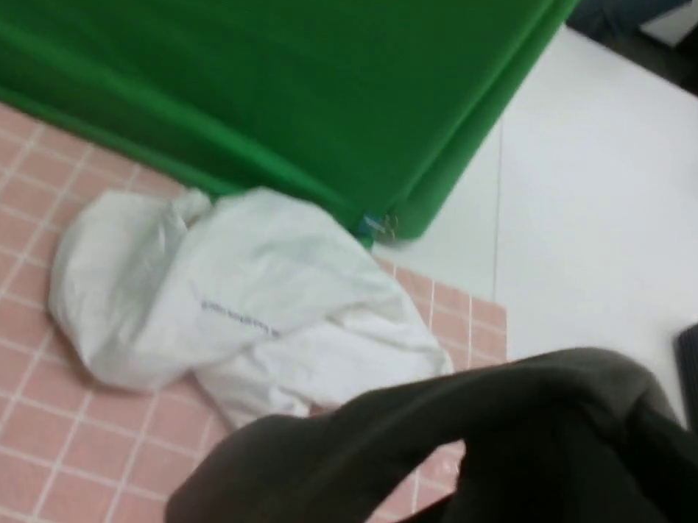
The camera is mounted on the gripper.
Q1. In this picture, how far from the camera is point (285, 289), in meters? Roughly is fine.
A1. I'd estimate 0.56 meters.

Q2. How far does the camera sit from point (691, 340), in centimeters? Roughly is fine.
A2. Roughly 82 centimeters.

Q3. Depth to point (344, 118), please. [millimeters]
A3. Its depth is about 590 millimeters.

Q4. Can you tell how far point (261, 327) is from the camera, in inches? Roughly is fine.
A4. It's 21 inches away.

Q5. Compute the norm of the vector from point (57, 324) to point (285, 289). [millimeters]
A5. About 187 millimeters apart.

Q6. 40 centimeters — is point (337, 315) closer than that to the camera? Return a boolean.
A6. false

